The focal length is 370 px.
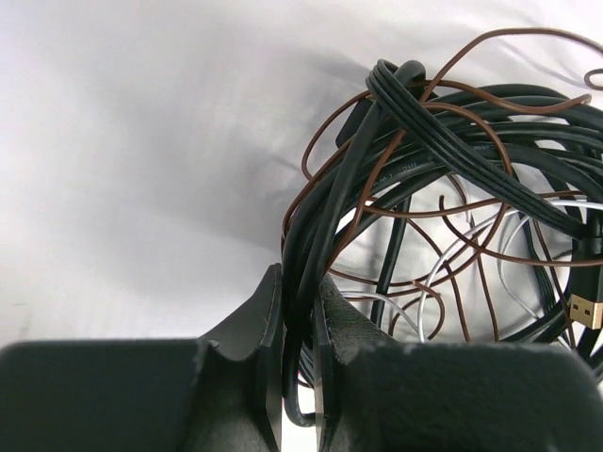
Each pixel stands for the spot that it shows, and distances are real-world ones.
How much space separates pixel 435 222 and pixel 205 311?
111mm

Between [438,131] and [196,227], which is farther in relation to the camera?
[196,227]

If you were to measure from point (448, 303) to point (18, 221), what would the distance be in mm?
190

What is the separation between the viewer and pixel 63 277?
15.0cm

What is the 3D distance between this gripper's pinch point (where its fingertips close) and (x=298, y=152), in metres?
0.05

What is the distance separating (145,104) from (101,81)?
17 millimetres

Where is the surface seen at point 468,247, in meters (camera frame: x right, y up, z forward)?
(0.083, -0.006, 0.170)

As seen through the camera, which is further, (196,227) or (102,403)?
(196,227)

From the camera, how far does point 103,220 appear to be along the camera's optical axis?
0.482ft

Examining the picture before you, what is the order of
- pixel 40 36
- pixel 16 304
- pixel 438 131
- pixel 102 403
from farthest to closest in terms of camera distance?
1. pixel 16 304
2. pixel 40 36
3. pixel 438 131
4. pixel 102 403

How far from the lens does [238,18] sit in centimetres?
13.5

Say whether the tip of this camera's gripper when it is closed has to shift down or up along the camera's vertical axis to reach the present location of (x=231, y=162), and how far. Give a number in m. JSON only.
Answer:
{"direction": "up", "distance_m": 0.047}

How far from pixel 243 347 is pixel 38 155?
4.69 inches

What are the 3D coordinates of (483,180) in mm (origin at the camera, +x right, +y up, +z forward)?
(60, 17, 114)

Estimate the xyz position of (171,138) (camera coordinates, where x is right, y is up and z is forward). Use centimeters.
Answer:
(-4.7, 3.8, 14.3)

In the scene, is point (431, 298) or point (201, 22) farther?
point (431, 298)

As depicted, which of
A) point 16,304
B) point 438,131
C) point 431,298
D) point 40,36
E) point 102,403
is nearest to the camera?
point 102,403

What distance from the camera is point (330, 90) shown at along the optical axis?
147mm

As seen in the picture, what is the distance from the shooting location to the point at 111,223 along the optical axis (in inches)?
5.81

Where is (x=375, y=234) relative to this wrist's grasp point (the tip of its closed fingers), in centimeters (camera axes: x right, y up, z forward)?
(3.9, 1.8, 1.4)

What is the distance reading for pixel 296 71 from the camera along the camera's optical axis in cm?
14.3

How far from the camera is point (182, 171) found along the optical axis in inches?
5.77

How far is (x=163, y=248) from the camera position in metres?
0.15

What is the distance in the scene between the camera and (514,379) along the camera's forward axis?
0.099 ft

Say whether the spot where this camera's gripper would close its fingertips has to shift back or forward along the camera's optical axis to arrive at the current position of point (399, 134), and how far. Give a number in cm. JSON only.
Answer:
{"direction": "back", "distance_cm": 3.5}

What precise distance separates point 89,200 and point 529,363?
6.02 inches

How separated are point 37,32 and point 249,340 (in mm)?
131
